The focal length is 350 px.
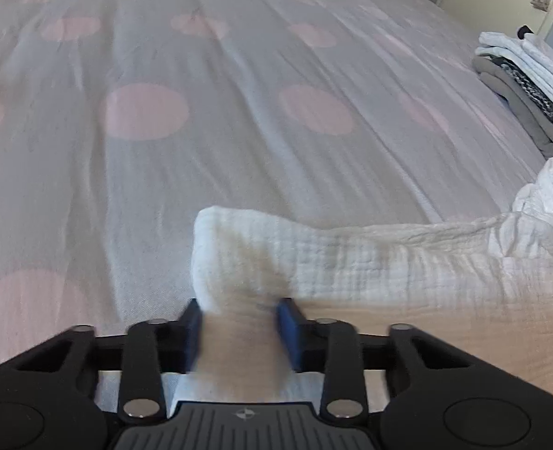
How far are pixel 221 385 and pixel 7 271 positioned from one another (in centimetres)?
12.6

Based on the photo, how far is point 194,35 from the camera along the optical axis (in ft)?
1.072

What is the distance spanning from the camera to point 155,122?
0.756 ft

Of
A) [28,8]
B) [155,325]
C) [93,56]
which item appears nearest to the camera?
[155,325]

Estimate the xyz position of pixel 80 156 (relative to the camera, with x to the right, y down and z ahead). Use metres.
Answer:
(-0.127, -0.045, 0.196)

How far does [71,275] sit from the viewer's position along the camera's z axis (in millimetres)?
152

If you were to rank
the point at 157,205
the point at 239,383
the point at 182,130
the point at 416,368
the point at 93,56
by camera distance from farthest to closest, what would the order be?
the point at 93,56 → the point at 182,130 → the point at 157,205 → the point at 239,383 → the point at 416,368

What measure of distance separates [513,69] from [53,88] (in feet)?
2.139

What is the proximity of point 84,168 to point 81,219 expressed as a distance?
4.0cm

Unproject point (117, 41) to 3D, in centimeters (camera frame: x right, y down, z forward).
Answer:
(-15.8, -18.8, 28.9)

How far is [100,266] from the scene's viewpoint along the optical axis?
0.525ft

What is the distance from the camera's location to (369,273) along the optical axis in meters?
0.164

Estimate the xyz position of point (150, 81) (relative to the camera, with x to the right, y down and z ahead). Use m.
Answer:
(-0.103, -0.121, 0.258)

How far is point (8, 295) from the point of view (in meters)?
0.134

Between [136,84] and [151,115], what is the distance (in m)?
0.046

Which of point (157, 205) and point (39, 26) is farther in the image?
point (39, 26)

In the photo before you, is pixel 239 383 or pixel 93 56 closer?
pixel 239 383

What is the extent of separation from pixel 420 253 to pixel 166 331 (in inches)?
5.47

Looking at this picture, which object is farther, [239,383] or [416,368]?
[239,383]

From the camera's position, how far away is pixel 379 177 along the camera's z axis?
259 mm

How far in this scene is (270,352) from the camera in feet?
0.469

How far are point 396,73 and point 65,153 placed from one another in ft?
1.289

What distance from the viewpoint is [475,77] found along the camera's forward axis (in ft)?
1.697
